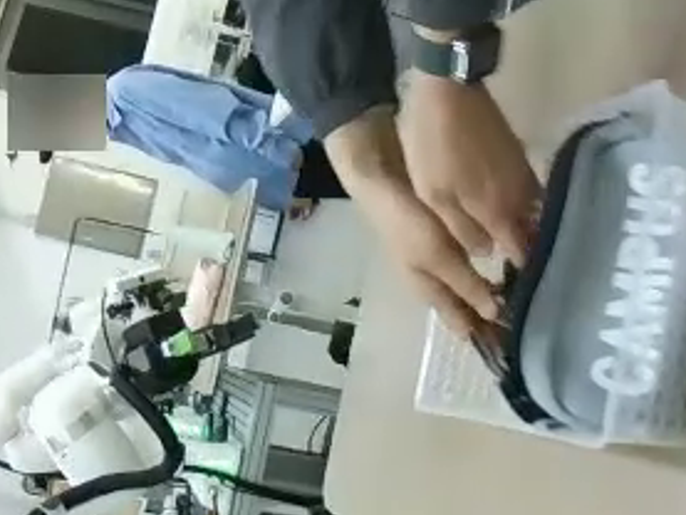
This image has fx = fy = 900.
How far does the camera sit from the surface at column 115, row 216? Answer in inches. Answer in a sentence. In camera coordinates, the surface at column 115, row 216 has a depth of 243 inches.
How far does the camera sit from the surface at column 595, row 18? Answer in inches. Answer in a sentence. In camera coordinates, the surface at column 595, row 18 has a depth of 29 inches.
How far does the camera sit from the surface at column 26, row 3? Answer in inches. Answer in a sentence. In camera coordinates, the surface at column 26, row 3 has a depth of 239 inches.
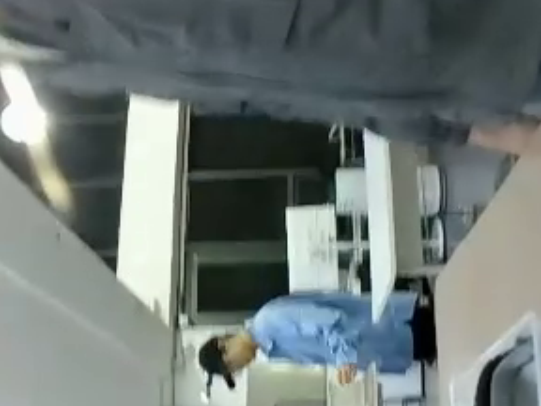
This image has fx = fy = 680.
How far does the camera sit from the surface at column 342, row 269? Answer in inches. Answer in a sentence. In camera coordinates, the surface at column 342, row 269 has a depth of 199 inches.
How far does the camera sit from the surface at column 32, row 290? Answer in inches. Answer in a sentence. In camera coordinates, the surface at column 32, row 290 has a depth of 137 inches.
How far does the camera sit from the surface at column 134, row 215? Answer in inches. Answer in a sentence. In camera coordinates, the surface at column 134, row 215 has a depth of 260 inches.
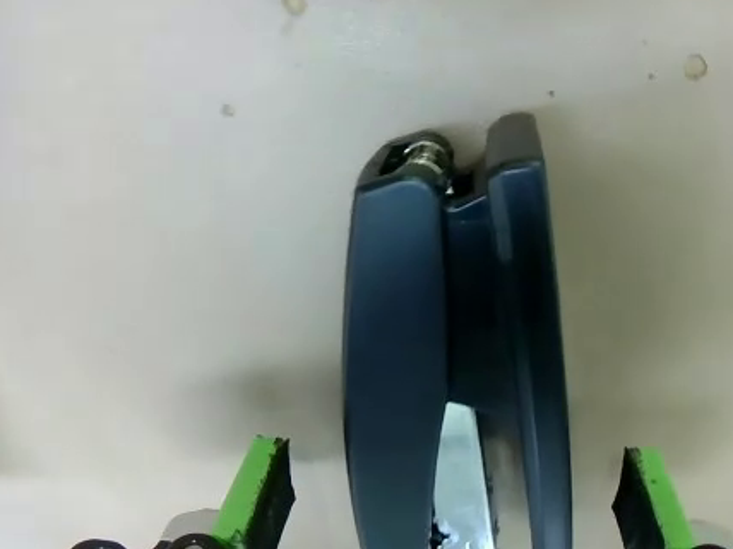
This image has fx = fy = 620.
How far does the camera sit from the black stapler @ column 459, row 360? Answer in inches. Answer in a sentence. In camera coordinates, the black stapler @ column 459, row 360 has a depth of 4 inches.
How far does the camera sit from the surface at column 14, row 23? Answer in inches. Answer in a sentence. In camera coordinates, the surface at column 14, row 23 has a depth of 5 inches.
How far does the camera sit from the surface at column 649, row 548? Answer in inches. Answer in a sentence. In camera coordinates, the surface at column 649, row 548 has a depth of 4 inches.
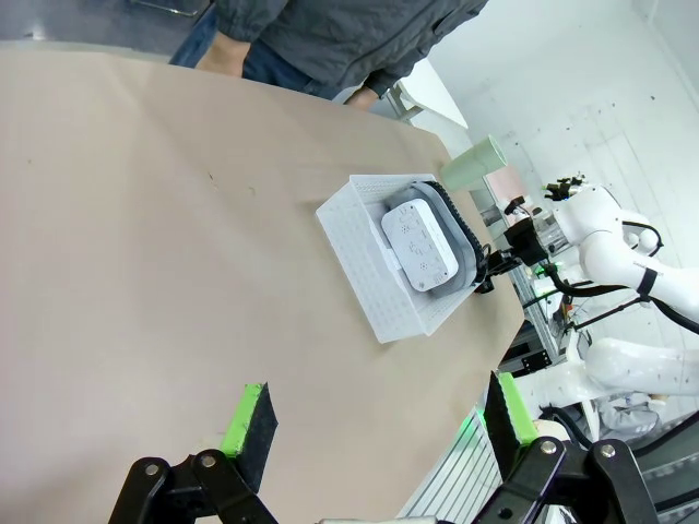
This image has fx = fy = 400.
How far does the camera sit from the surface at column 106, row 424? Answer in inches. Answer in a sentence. In camera coordinates, the surface at column 106, row 424 has a depth of 9 inches.
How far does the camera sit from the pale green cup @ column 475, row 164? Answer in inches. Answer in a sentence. In camera coordinates, the pale green cup @ column 475, row 164 has a depth of 36 inches.
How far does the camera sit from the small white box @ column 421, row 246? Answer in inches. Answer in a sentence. In camera coordinates, the small white box @ column 421, row 246 has a depth of 23 inches.
